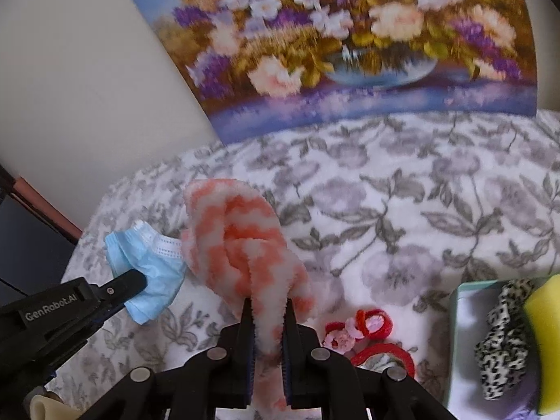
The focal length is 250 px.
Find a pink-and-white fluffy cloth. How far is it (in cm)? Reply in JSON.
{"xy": [234, 246], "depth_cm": 12.3}
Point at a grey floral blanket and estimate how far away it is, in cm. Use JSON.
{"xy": [398, 209], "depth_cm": 23.1}
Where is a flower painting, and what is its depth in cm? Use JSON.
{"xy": [276, 41], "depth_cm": 27.1}
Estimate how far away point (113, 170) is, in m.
0.67
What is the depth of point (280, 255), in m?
0.12
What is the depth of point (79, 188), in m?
0.84
